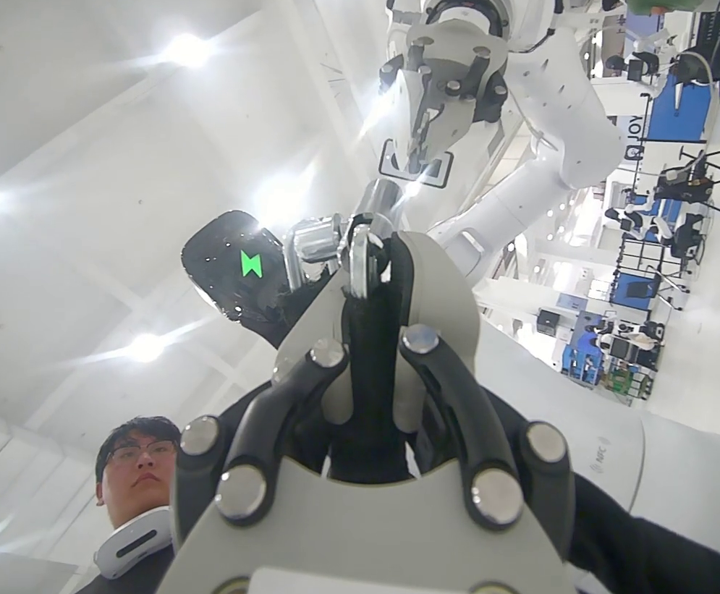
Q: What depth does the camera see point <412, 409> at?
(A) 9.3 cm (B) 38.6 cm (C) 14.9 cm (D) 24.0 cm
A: (A)
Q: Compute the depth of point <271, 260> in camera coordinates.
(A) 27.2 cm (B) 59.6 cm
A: (B)
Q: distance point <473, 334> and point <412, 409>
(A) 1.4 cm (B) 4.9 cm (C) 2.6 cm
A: (C)
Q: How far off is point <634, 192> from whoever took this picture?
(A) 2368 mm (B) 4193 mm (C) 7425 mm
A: (B)
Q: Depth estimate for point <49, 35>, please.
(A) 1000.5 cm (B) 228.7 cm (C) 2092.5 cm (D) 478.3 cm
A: (B)
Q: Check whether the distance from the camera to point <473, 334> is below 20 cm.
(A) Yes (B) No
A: (A)
